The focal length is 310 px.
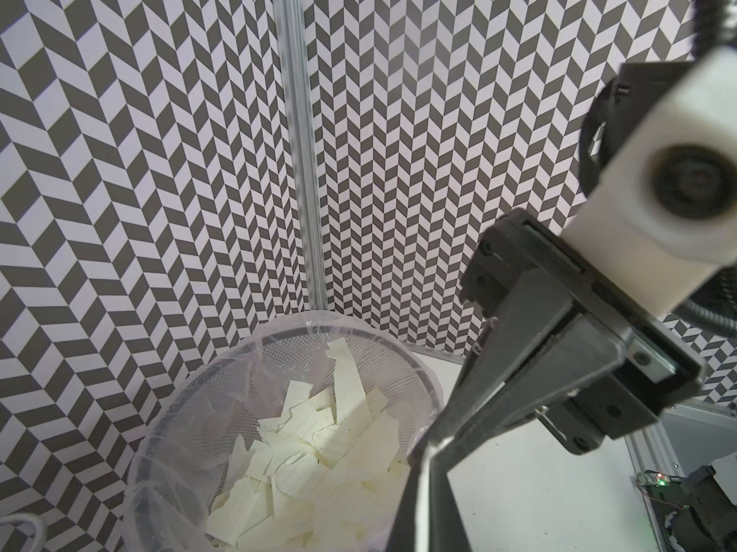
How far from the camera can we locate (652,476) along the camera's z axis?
0.440 metres

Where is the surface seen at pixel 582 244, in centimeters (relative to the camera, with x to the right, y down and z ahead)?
(9.0, -1.2, 11.9)

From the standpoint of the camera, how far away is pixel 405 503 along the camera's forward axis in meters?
0.070

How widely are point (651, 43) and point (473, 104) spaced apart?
0.792 ft

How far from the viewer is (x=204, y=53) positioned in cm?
41.8

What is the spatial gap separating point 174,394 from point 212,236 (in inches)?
9.66

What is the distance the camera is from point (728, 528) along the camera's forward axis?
289 millimetres

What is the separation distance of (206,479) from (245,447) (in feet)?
0.158

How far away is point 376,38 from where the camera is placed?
0.506m

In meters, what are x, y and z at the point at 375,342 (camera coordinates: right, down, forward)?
(0.011, 0.073, 0.354)

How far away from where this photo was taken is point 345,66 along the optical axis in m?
0.539

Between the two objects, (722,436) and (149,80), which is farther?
(722,436)

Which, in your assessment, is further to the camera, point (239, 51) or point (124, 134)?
point (239, 51)

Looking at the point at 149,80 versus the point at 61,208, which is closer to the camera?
the point at 61,208

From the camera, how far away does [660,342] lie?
10.4cm

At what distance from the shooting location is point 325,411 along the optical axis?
36.0 centimetres

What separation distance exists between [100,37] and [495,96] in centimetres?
47.0

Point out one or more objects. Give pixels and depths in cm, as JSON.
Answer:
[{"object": "lined bin", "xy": [169, 419], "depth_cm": 26.8}]
